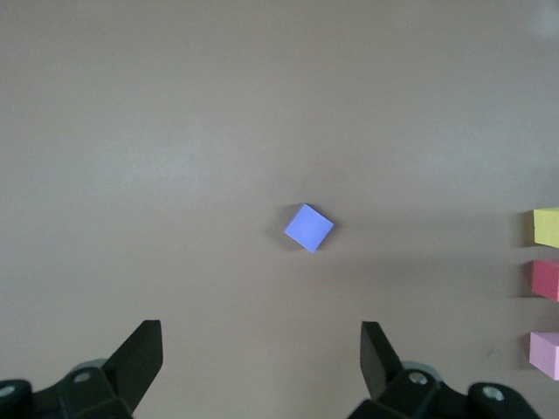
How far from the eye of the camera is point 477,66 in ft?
1.968

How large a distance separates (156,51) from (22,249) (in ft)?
1.470

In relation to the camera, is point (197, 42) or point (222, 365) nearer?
point (197, 42)

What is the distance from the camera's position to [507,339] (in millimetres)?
635

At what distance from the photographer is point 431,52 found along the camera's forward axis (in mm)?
599

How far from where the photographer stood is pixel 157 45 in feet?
1.986

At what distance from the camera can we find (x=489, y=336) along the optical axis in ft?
2.083

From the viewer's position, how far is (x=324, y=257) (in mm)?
627

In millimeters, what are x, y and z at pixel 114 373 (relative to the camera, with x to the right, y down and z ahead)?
(-57, 55, 115)

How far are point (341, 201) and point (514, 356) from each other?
445 millimetres

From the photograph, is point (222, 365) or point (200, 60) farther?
point (222, 365)

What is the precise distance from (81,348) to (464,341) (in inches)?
28.79

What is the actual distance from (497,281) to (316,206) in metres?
0.367

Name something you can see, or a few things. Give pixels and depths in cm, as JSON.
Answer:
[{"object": "loose purple block", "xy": [307, 228], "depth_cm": 56.4}]

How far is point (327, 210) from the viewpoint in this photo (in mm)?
621

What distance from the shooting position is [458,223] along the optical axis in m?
0.620

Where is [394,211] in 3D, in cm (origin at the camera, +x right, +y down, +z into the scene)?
(20.5, -0.3, 61.9)
